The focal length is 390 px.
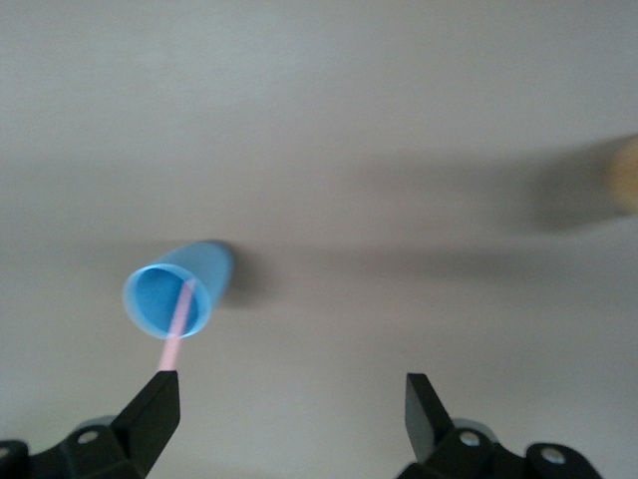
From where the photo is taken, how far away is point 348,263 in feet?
1.46

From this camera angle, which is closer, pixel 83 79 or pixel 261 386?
pixel 83 79

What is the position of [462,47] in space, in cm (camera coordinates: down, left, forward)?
(-18.2, -13.2, 36.0)

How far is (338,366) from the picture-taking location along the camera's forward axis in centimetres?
49.3

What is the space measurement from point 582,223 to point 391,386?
0.29 metres

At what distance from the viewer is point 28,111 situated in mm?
430

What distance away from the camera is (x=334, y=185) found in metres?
0.42

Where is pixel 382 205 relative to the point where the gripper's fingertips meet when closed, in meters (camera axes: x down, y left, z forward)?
(-0.099, -0.076, 0.254)

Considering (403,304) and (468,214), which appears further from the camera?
(403,304)

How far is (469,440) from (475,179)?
1.113 feet

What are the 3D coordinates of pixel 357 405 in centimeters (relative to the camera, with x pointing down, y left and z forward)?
(21.8, -4.8, 51.0)

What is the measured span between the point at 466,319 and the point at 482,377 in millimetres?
85

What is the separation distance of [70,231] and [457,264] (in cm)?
46.7

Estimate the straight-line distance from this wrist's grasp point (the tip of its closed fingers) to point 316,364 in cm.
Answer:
34.7

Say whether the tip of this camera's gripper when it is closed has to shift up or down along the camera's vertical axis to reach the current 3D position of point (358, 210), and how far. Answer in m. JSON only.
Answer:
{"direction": "up", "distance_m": 0.094}

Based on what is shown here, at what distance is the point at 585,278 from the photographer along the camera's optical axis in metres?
0.42

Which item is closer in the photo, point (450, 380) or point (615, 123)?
point (615, 123)

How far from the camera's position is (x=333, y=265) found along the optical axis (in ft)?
1.47

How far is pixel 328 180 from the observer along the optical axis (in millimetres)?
416

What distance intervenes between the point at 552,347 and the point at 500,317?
0.241 ft

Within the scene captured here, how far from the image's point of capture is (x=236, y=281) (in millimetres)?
470

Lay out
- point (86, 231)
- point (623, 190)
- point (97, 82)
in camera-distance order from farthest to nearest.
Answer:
point (86, 231) → point (97, 82) → point (623, 190)

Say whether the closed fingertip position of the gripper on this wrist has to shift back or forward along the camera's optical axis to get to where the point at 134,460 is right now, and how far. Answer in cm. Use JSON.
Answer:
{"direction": "back", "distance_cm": 5.0}

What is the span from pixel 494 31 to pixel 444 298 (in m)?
0.28

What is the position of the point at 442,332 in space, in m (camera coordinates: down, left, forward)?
(0.109, -0.144, 0.460)

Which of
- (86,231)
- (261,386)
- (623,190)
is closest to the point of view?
(623,190)

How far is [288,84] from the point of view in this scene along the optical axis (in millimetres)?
388
